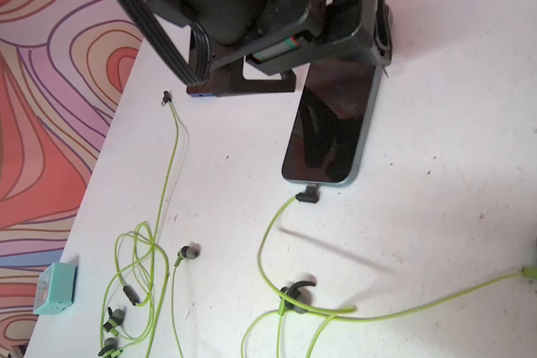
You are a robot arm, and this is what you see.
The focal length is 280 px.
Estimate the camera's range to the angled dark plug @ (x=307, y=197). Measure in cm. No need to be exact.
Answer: Approximately 24 cm.
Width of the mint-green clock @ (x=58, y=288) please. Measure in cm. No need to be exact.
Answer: I'd estimate 6 cm.
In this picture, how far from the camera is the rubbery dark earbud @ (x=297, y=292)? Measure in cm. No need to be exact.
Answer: That's 21 cm.
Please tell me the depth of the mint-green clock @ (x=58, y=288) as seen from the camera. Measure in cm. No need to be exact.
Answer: Its depth is about 42 cm.
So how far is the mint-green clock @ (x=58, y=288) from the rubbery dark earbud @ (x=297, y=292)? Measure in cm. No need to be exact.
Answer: I get 41 cm.
